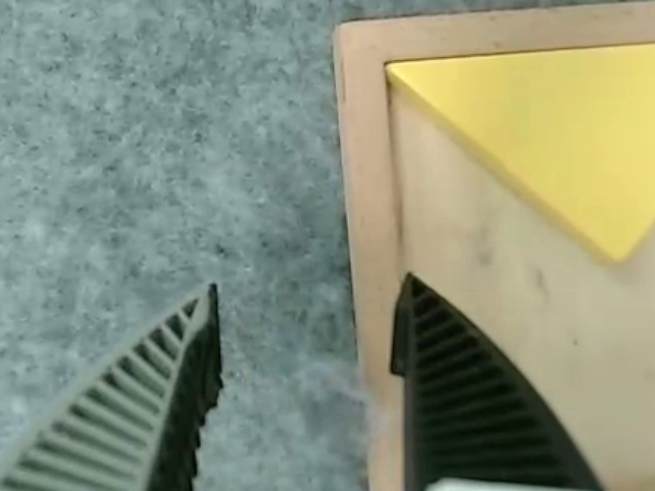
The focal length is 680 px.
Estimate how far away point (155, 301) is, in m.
0.16
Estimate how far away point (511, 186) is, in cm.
15.6
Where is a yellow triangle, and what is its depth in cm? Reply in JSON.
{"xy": [598, 130], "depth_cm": 15.2}
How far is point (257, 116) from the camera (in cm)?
16.1
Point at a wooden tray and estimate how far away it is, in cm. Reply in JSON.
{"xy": [625, 346], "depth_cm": 15.8}
